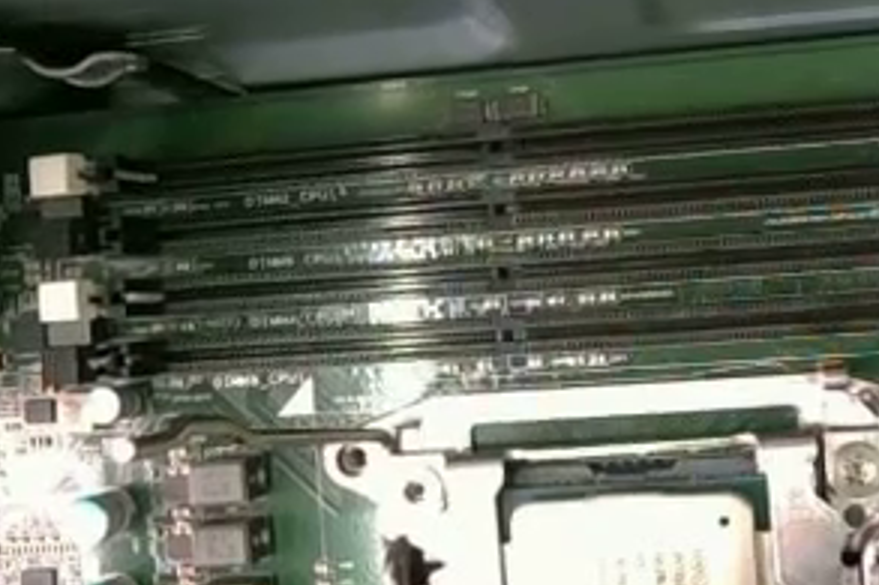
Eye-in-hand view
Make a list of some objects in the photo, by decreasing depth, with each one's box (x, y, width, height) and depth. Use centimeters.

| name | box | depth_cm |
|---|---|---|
| cylindrical capacitor | [78, 384, 69, 45] | 19.8 |
| cylindrical capacitor | [60, 486, 78, 63] | 19.7 |

